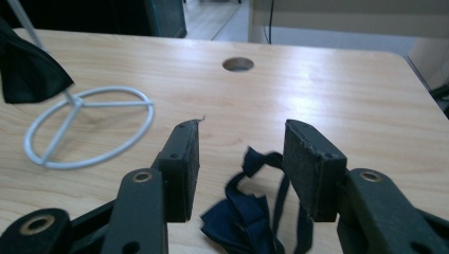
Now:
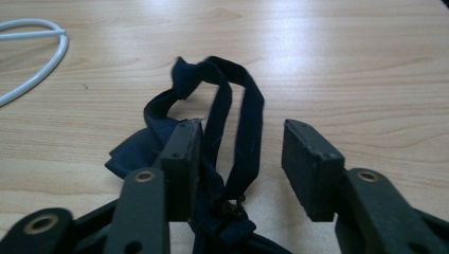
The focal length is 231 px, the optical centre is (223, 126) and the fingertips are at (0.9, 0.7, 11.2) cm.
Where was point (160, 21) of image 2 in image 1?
[225, 104]
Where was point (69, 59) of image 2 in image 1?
[155, 126]
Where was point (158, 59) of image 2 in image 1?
[226, 138]
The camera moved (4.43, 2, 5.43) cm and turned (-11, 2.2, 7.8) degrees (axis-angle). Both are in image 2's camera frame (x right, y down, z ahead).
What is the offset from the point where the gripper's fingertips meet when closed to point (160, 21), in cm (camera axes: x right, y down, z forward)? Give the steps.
In image 1: (225, 104)
Lens distortion: small
With the camera's turn undone = (225, 104) rotated by (11, -2.2, -7.8) degrees = (210, 58)
Disparity in x = 210 - 160 = 50 px
Pixels from centre = 210 - 223 = -13 px
Depth = (focal length * move right - pixels from centre * move ahead) / disparity = (231 * 4.43 - (-13) * 5.43) / 50 = (1023.33 - (-70.59)) / 50 = 1093.92 / 50 = 21.9 cm
Right of the camera = (x - centre x) * depth / focal length = (160 - 223) * 21.9 / 231 = -6.0 cm
Down from the camera = (y - centre y) * depth / focal length = (21 - 126) * 21.9 / 231 = -10.0 cm
From the fingertips = (right, down, depth) - fingertips = (-6.0, -10.0, 21.9) - (0.9, 0.7, 11.2) = (-6.9, -10.7, 10.7) cm
Between the fingers? no
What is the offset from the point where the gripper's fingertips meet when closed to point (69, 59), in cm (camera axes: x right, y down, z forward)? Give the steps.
In image 1: (155, 126)
Lens distortion: small
With the camera's turn undone = (155, 126) rotated by (11, -2.2, -7.8) degrees = (142, 91)
Disparity in x = 142 - 69 = 73 px
Pixels from centre = 142 - 223 = -81 px
Depth = (focal length * move right - pixels from centre * move ahead) / disparity = (231 * 4.43 - (-81) * 5.43) / 73 = (1023.33 - (-439.83)) / 73 = 1463.16 / 73 = 20.0 cm
Right of the camera ≈ -13.5 cm
Down from the camera ≈ -5.9 cm
From the fingertips = (right, down, depth) - fingertips = (-13.5, -5.9, 20.0) - (0.9, 0.7, 11.2) = (-14.4, -6.6, 8.8) cm
Between the fingers? no
